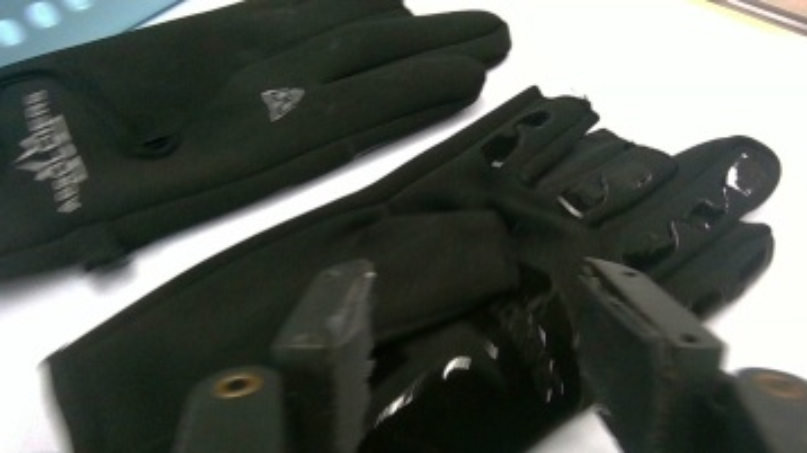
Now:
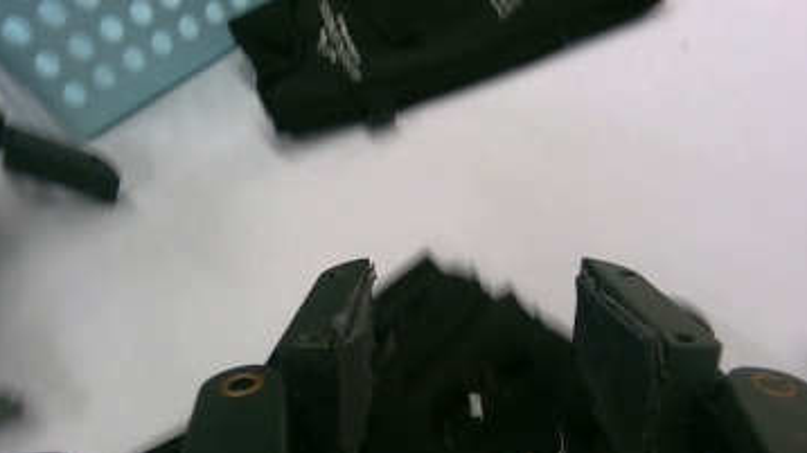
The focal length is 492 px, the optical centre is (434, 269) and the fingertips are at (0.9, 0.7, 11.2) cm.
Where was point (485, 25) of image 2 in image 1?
[258, 130]
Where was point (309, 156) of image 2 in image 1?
[9, 309]
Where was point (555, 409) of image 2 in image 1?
out of view
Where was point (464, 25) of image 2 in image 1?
[232, 128]
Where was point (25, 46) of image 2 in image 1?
out of view
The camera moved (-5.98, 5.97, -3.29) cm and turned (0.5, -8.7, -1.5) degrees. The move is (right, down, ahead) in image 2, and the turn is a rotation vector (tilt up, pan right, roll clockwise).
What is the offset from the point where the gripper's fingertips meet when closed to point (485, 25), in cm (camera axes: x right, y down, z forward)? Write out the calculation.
Match in image 1: (258, 130)
Lens distortion: small
Corrected for the turn = (258, 130) rotated by (-0.5, 8.7, 1.5) degrees = (342, 137)
Shift in x = 342 - 485 = -143 px
Pixels from centre = 342 - 434 = -92 px
Depth = (focal length · move right - pixels from centre · move ahead) / shift = (492 · (-5.98) - (-92) · (-3.29)) / (-143) = (-2942.16 - 302.68) / (-143) = -3244.84 / (-143) = 22.7 cm
Right of the camera = (x - centre x) · depth / focal length = (485 - 434) · 22.7 / 492 = 2.4 cm
Down from the camera = (y - centre y) · depth / focal length = (25 - 269) · 22.7 / 492 = -11.3 cm
Offset = (right, down, depth) - fingertips = (2.4, -11.3, 22.7) - (0.9, 0.7, 11.2) = (1.5, -12.0, 11.5) cm
Between the fingers? no
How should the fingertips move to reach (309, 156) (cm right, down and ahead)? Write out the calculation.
Match in image 1: (9, 309)
Lens distortion: small
Corrected for the turn = (9, 309) rotated by (-0.5, 8.7, 1.5) degrees = (124, 300)
Shift in x = 124 - 309 = -185 px
Pixels from centre = 124 - 434 = -310 px
Depth = (focal length · move right - pixels from centre · move ahead) / shift = (492 · (-5.98) - (-310) · (-3.29)) / (-185) = (-2942.16 - 1019.9) / (-185) = -3962.06 / (-185) = 21.4 cm
Right of the camera = (x - centre x) · depth / focal length = (309 - 434) · 21.4 / 492 = -5.4 cm
Down from the camera = (y - centre y) · depth / focal length = (156 - 269) · 21.4 / 492 = -4.9 cm
Offset = (right, down, depth) - fingertips = (-5.4, -4.9, 21.4) - (0.9, 0.7, 11.2) = (-6.3, -5.6, 10.2) cm
Between the fingers? no
